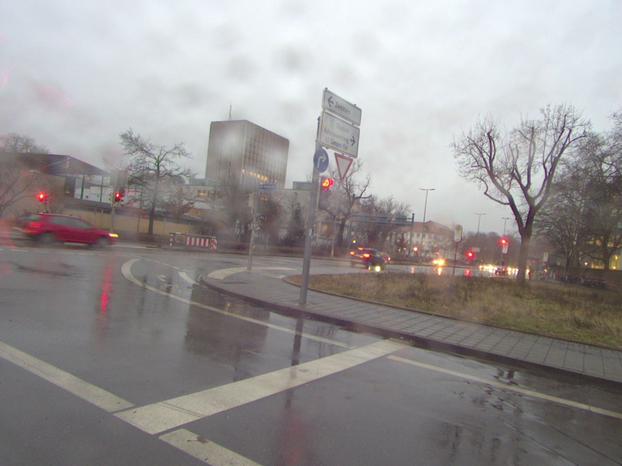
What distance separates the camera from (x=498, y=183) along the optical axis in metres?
25.3

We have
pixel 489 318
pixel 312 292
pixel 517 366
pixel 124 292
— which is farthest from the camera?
pixel 312 292

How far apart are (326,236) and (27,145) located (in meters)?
40.0

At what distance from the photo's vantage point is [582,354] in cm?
826

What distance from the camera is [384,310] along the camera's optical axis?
11253 millimetres

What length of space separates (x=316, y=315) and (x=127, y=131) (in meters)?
48.0

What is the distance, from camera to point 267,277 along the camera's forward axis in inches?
639

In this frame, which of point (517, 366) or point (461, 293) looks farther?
point (461, 293)

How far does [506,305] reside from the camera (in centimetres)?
1281

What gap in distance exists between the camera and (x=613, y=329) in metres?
10.5

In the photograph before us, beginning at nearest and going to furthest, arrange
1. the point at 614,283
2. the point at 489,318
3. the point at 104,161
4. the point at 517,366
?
the point at 517,366 → the point at 489,318 → the point at 614,283 → the point at 104,161

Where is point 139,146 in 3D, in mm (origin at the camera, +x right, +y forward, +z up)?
(-20519, 53219, 9897)

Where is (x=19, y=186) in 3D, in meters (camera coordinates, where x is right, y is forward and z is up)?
(-29.45, 45.07, 4.43)

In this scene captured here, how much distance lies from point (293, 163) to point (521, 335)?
678 centimetres

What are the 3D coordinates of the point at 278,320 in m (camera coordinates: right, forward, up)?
(-0.66, 8.93, -1.73)

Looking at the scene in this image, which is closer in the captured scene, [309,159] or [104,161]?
[309,159]

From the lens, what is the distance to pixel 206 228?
75.9 meters

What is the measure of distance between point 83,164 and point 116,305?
74100 mm

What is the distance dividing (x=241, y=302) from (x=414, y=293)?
5485 mm

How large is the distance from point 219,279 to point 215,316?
253 inches

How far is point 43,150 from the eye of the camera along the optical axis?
4259 centimetres

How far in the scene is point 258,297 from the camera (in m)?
11.5

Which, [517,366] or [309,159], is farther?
[309,159]
